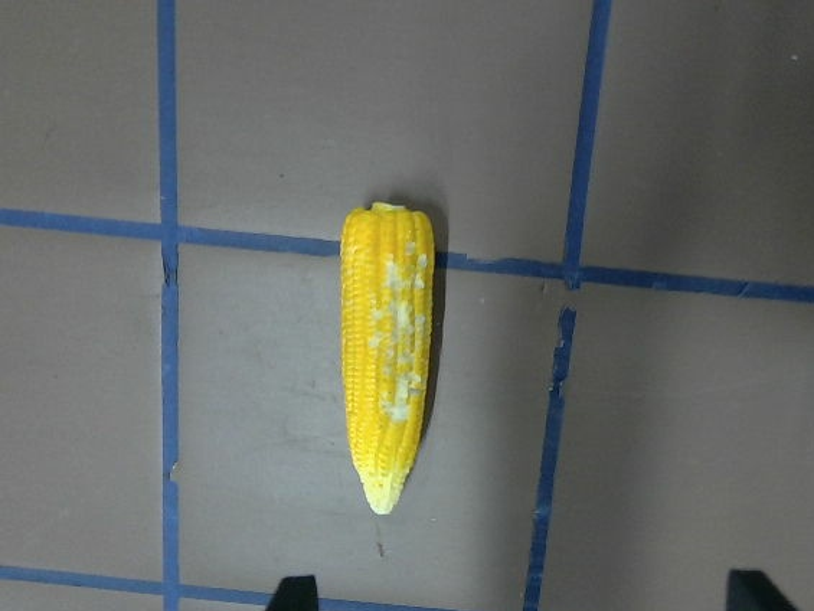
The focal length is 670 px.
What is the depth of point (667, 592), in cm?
44.3
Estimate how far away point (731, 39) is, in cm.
36.6
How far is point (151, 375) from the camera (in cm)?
41.4
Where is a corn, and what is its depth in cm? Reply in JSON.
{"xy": [385, 248], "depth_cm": 34.8}
